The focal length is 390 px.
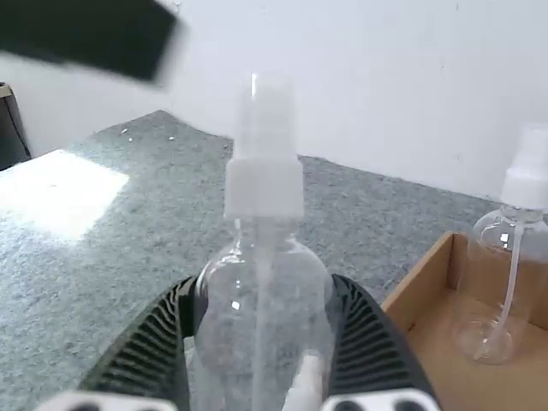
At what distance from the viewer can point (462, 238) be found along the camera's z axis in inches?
11.83

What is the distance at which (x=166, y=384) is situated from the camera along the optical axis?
0.265ft

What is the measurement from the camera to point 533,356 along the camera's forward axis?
264mm

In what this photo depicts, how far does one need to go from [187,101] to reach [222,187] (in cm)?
27.5

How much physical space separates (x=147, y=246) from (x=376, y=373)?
1.127ft

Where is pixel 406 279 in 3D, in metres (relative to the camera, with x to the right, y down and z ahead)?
(0.083, 0.049, 0.259)

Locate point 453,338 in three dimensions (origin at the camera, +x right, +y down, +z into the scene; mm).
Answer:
(125, 96, 282)

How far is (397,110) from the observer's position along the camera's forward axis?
1.555 feet

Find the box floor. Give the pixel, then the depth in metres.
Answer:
(427, 325), 0.292 metres

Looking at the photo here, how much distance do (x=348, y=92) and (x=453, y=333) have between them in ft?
1.069

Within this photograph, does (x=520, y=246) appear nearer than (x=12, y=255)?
Yes

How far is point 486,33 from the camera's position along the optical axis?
0.385 m

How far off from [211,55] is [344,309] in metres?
0.582

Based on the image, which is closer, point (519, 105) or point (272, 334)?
point (272, 334)

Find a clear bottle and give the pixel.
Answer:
(261, 300)

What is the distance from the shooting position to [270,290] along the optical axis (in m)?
0.103

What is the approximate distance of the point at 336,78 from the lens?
503 millimetres

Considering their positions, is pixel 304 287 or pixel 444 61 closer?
pixel 304 287

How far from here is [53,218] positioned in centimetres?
44.9
